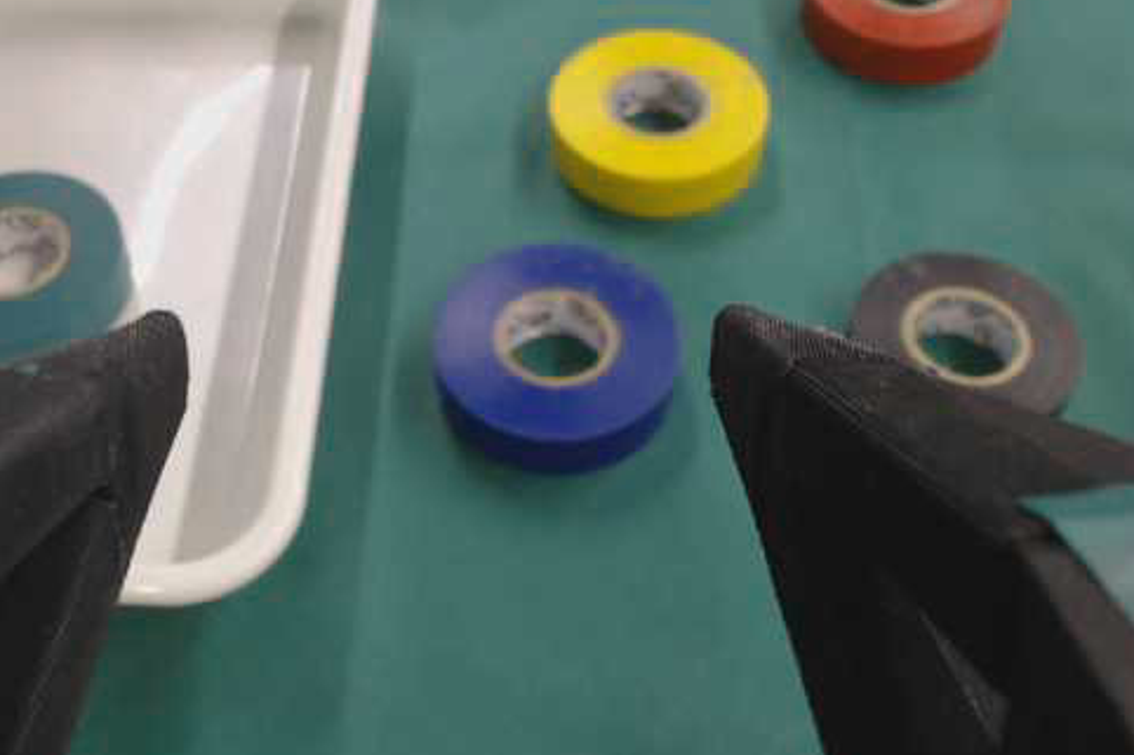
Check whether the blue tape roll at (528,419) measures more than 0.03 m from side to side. Yes.
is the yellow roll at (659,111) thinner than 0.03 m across No.
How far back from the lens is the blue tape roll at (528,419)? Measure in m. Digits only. 0.433
